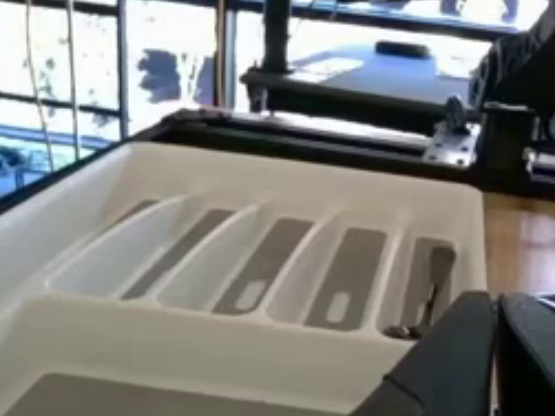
Work out how far the surface at (211,361) is from the camera's viewpoint. (in millimetres)
Answer:
I'd estimate 402 mm.
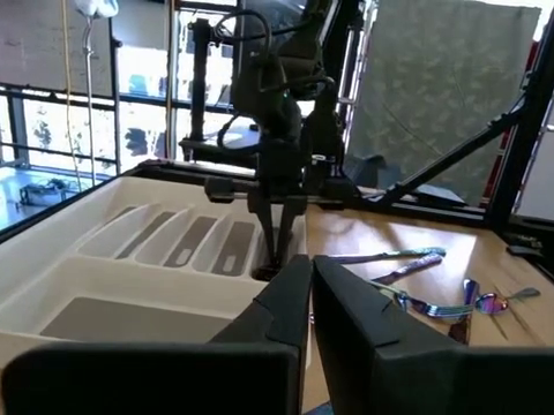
Work out how far the surface at (412,266) is from the camera's viewpoint. (in millimetres)
Answer:
I'd estimate 554 mm.
